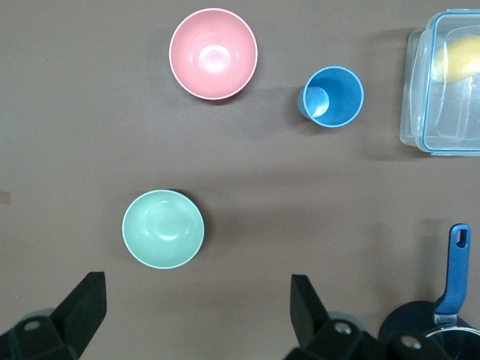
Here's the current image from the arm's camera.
Which direction and how far sideways to align the fingertips with the blue cup? Reply in plain English. Close to 20cm to the right.
Determine how far the end effector tips are from the pink bowl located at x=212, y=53. Reply in plain English. 43cm in a straight line.
How far does the hand have to reach forward to get level with the blue cup? Reply in plain English. About 37cm.
